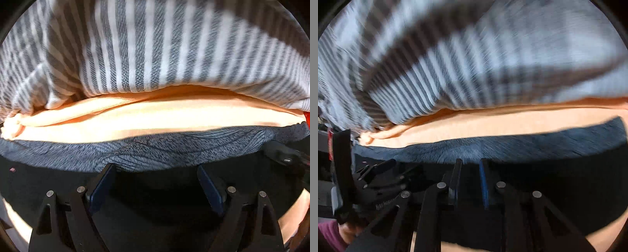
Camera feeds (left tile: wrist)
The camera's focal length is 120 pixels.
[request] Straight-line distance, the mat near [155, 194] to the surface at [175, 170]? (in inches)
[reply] 1.2 inches
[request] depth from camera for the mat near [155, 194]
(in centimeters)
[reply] 10.5 centimeters
